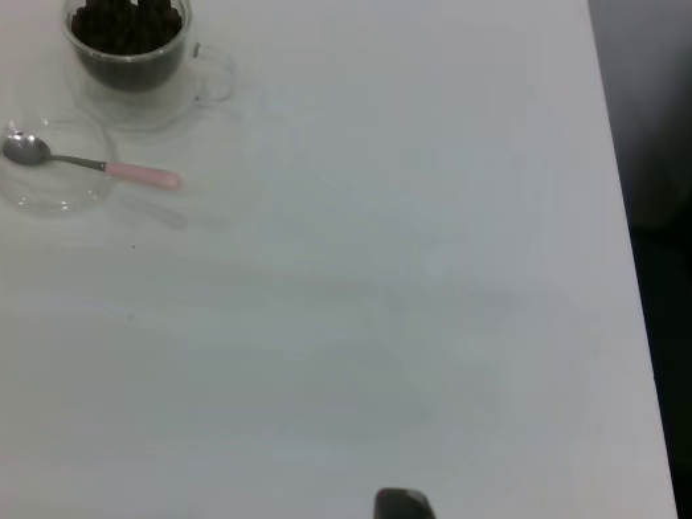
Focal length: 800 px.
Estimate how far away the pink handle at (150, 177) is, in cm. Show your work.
Actual size ≈ 5.4 cm
Edges: (105, 168), (180, 183)
Size in the image = √((180 − 105)² + (183 − 168)²) = 76 px
Distance = focal length × actual size ÷ size in the image = 800 × 5.4 ÷ 76 = 56.8 cm
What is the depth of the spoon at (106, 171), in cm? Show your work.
Actual size ≈ 12.7 cm
Edges: (2, 143), (174, 189)
Size in the image = √((174 − 2)² + (189 − 143)²) = 178 px
Distance = focal length × actual size ÷ size in the image = 800 × 12.7 ÷ 178 = 57.1 cm
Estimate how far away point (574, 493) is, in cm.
47.6
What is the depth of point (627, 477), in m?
0.483
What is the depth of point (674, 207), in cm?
108.4
